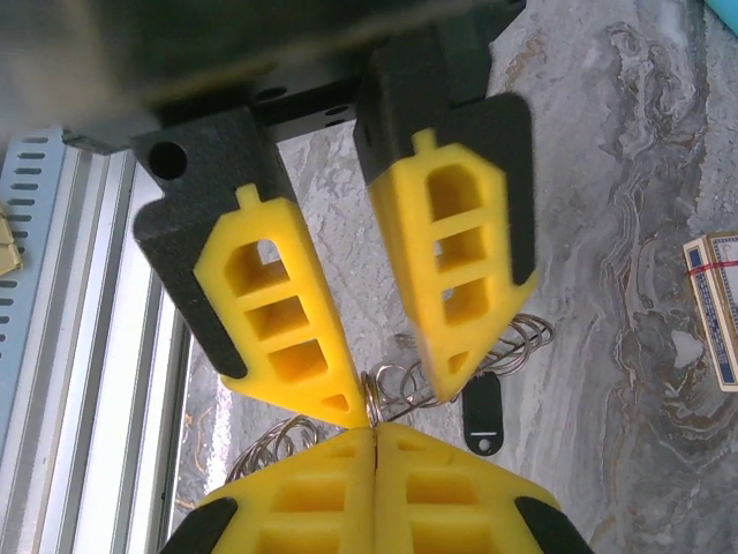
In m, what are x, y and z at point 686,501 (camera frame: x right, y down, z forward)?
(0.172, 0.122, 0.242)

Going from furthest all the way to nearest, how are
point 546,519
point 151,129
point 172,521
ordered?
point 172,521 > point 151,129 > point 546,519

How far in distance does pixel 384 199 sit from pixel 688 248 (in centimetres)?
25.7

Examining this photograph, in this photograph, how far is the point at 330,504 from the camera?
73 mm

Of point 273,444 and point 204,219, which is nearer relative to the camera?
point 204,219

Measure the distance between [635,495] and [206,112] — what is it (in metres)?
0.281

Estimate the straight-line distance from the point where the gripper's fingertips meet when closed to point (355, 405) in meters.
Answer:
0.011

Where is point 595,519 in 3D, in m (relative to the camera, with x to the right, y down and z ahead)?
(0.122, 0.131, 0.241)

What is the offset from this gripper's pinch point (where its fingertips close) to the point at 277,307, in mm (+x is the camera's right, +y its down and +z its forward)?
(-21, -29, 1)

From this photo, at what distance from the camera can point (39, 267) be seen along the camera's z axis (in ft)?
0.914

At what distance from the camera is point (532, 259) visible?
93 millimetres

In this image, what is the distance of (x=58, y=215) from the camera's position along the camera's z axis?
287 mm

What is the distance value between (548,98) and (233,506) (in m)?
0.314

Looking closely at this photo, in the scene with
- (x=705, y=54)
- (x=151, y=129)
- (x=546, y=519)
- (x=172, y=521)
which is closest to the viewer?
(x=546, y=519)

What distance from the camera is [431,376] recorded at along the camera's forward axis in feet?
0.344

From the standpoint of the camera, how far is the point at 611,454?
24.9 centimetres

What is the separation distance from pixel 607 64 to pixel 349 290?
0.235 m

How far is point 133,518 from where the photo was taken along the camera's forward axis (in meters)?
0.246

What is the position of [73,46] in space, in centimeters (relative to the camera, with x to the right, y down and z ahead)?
(-4.5, -3.5, 6.8)

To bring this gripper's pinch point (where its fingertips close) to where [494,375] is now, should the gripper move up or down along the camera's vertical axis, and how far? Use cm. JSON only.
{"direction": "down", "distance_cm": 2.1}

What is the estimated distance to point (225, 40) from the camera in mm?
69

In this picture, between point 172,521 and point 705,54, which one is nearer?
point 172,521

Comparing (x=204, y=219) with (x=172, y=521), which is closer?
(x=204, y=219)

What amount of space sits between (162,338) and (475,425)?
19.0cm

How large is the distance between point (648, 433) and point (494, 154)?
24.3 cm

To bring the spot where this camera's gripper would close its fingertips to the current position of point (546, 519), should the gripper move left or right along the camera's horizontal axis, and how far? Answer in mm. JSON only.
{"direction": "right", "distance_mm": 22}

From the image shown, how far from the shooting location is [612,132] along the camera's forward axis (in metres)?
0.294
